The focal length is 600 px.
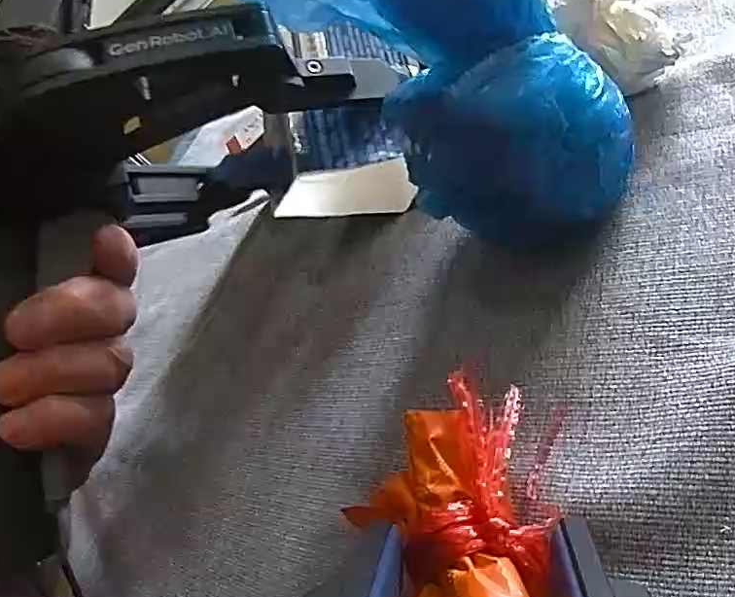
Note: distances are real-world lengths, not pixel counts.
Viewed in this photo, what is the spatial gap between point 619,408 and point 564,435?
0.015 metres

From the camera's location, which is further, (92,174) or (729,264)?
(92,174)

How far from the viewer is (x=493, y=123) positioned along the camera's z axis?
0.143m

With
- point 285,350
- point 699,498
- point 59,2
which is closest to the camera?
point 699,498

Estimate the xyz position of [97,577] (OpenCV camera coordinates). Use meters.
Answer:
(-0.137, 0.127, 0.246)

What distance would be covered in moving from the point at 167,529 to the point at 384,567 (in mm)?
164

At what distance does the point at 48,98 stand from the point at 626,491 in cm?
16.9

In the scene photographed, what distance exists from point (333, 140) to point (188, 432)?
14.1 cm

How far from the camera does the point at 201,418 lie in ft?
0.839

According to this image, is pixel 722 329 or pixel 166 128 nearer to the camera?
pixel 722 329

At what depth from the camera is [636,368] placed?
0.435 feet

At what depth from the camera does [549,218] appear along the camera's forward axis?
158 mm

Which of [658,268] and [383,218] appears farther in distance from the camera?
[383,218]

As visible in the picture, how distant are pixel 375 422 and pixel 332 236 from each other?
114mm

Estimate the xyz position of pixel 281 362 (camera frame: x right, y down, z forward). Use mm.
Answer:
(-35, 25, 237)

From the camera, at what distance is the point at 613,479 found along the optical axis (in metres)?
0.118

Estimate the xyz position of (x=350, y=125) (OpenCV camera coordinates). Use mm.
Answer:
(-8, -64, 217)

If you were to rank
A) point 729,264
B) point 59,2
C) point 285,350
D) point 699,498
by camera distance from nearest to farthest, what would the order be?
point 699,498 → point 729,264 → point 59,2 → point 285,350

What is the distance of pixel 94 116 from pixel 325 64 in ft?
0.279

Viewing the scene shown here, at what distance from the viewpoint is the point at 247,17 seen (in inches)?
6.34

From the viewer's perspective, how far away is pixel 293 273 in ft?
0.904

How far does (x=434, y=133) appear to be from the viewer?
6.07 inches

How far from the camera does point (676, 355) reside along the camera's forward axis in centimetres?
12.7
